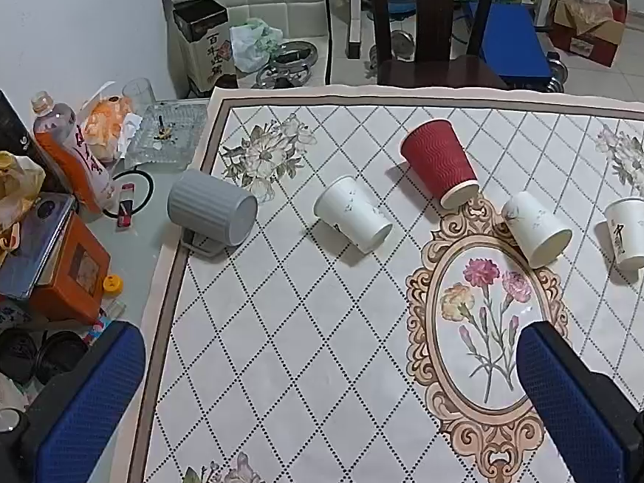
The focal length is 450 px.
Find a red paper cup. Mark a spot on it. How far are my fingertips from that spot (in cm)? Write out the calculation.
Where the fingertips would meet: pixel (327, 309), depth ≈ 13.1 cm
Red paper cup: pixel (433, 148), depth ≈ 62.6 cm
Forward = object depth - fingertip depth = 62.6 - 13.1 = 49.5 cm
Right of the fingertips ≈ 14.8 cm
Down from the fingertips ≈ -9.4 cm
Total distance = √(forward² + right² + down²) = √(49.5² + 14.8² + (-9.4)²) = 52.5 cm
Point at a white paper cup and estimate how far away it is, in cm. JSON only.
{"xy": [625, 215], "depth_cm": 54.6}
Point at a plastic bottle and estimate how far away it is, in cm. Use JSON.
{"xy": [55, 128], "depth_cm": 54.6}
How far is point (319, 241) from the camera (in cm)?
62.9
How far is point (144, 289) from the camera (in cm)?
59.6
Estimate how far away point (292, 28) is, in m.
1.483
